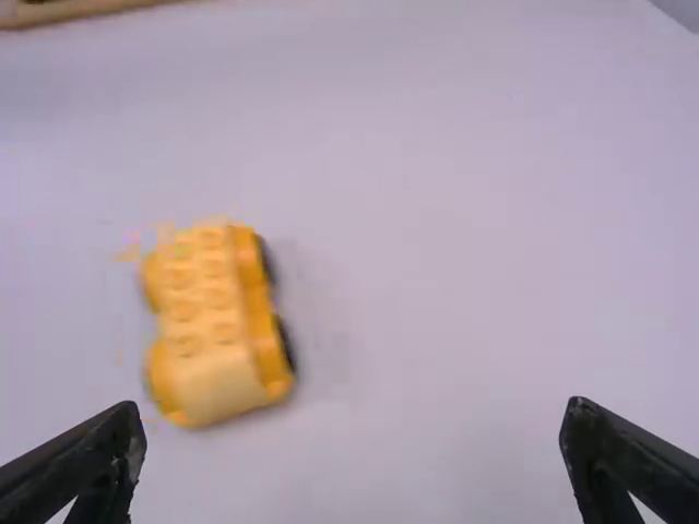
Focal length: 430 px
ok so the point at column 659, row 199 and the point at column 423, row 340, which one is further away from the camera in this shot the point at column 659, row 199
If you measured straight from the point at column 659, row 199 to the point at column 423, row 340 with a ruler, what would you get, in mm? roughly 169mm
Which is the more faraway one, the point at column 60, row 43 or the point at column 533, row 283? the point at column 60, row 43
